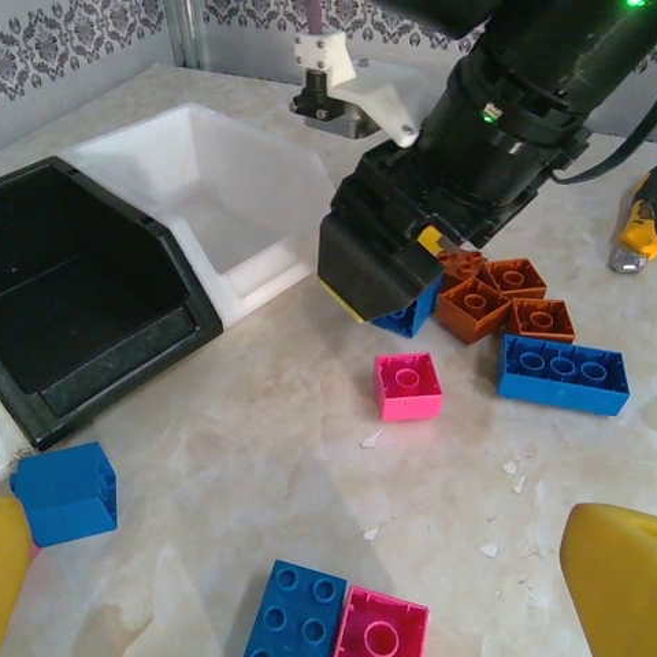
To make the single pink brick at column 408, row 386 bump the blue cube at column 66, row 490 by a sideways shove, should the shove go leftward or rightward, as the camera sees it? leftward
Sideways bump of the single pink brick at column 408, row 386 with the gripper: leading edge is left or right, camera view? right
